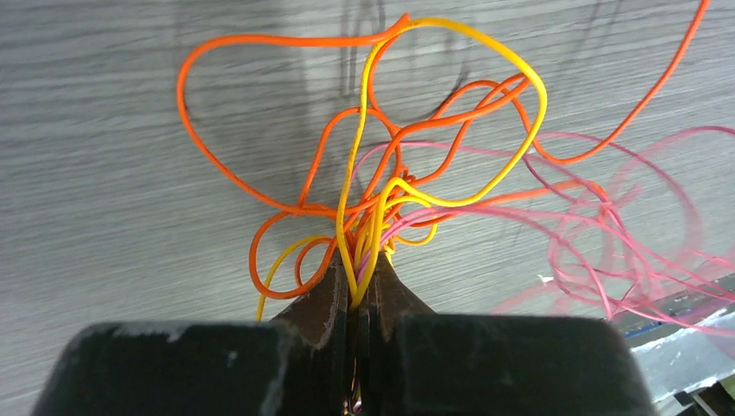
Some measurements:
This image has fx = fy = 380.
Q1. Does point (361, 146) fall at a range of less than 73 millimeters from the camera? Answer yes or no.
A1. no

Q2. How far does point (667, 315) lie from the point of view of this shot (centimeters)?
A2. about 40.0 centimeters

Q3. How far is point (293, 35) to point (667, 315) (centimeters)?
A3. about 48.3 centimeters

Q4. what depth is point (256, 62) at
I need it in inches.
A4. about 4.2 inches

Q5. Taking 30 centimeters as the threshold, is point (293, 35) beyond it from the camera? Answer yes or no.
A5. no

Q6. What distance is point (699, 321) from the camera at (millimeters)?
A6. about 447 millimeters

